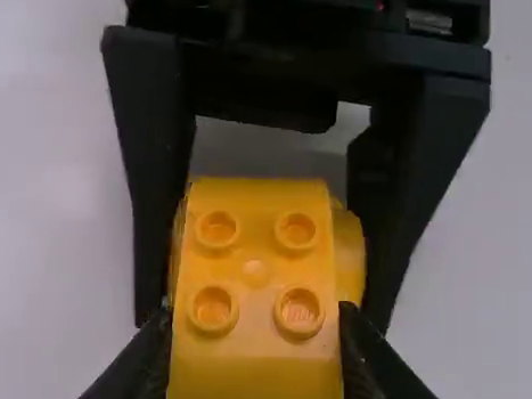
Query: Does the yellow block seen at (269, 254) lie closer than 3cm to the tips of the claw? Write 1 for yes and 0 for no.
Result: 1
